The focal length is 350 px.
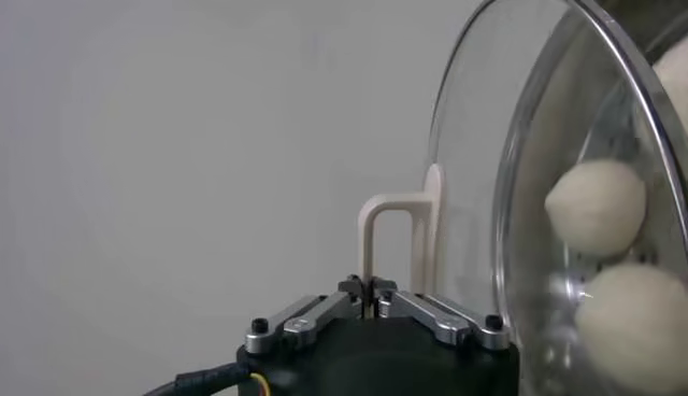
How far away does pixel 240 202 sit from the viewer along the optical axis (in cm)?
58.4

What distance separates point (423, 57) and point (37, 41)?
634 millimetres

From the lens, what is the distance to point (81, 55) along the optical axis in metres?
0.578

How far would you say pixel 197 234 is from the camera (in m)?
0.597

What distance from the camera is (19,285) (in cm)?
61.8

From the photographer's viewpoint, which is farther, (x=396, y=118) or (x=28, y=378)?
(x=28, y=378)

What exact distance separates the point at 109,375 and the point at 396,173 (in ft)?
2.068

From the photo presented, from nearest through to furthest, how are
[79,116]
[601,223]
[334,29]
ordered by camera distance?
[601,223] < [334,29] < [79,116]

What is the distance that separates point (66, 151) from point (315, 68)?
0.453 meters

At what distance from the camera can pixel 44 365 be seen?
636mm

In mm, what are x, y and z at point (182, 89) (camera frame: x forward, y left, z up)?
(571, 269, 181)

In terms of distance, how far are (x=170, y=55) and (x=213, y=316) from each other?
442 mm

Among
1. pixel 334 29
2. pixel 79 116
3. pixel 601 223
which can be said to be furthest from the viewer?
pixel 79 116

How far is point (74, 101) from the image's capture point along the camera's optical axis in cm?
58.8

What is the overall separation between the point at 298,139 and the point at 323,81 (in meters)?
0.097

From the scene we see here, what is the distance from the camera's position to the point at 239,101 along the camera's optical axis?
1.850 feet

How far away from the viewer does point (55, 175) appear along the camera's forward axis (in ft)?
1.985

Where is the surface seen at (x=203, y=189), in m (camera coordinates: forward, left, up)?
(0.587, 0.240, 0.019)

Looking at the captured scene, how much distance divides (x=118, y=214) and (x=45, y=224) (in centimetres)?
13.2

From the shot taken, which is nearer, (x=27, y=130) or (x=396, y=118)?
(x=396, y=118)

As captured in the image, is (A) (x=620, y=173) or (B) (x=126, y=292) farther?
(B) (x=126, y=292)

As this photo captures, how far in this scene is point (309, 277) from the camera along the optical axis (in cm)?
59.0

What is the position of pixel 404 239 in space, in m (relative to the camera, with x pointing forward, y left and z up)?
(0.569, -0.092, -0.061)
